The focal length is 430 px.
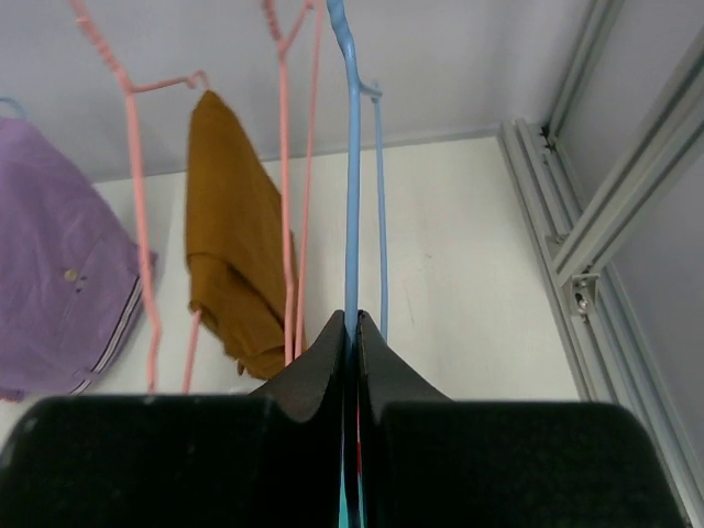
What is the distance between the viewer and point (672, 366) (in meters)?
0.526

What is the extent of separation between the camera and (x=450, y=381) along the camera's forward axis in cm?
56.2

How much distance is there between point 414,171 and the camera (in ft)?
2.440

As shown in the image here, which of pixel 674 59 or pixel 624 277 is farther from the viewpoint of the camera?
pixel 624 277

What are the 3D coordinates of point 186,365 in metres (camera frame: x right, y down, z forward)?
(-0.236, 0.138, 0.594)

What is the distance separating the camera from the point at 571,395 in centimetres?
53.9

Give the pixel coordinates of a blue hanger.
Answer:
(352, 165)

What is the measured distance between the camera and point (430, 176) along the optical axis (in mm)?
735

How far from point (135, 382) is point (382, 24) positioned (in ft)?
1.997

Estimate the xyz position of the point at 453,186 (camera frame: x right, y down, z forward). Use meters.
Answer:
(0.162, -0.133, 0.719)

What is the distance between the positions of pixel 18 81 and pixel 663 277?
923 mm

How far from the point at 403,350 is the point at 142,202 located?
0.516 m

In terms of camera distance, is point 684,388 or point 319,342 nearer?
point 319,342

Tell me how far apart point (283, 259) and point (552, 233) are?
1.291 ft

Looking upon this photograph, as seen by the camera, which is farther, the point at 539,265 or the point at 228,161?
the point at 539,265

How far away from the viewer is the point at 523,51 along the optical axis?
0.653 m

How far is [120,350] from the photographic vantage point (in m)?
0.610

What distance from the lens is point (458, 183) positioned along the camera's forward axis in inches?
28.45
